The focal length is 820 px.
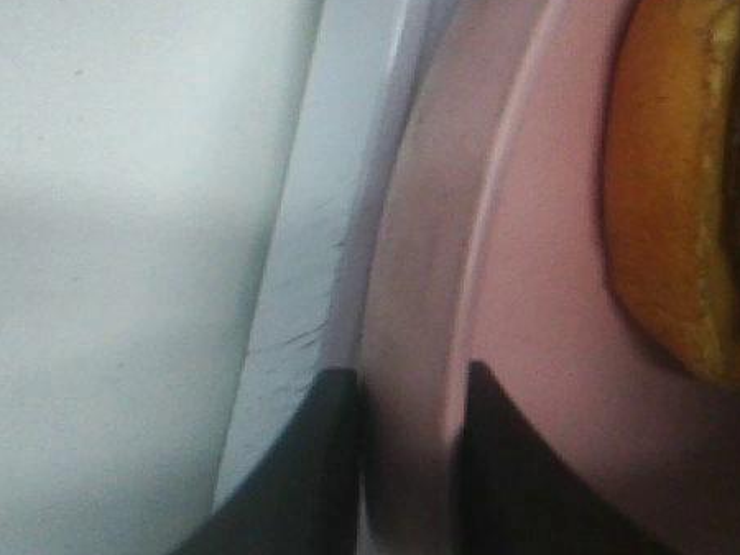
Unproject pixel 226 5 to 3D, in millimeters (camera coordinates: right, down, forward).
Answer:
(-33, -62, 185)

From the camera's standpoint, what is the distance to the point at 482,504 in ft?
0.311

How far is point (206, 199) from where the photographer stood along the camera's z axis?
192 millimetres

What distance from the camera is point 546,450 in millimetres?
96

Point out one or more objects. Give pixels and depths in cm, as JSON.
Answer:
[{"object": "burger", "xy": [722, 158], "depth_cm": 14.0}]

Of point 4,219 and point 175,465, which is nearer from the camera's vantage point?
point 4,219

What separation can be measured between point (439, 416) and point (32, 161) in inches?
4.36

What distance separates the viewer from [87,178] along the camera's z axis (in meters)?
0.176

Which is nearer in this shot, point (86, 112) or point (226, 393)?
point (86, 112)

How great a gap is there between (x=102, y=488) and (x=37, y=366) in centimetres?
3.3

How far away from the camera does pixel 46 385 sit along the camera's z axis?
179 millimetres

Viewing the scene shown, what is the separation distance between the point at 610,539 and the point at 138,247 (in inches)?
5.19

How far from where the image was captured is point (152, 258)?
18.5 centimetres

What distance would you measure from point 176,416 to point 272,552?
0.429 ft

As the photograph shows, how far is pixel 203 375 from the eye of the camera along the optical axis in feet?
0.651

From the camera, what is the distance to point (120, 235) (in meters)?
0.181

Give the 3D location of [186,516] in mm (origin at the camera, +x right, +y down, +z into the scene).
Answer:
(-44, 57, 205)
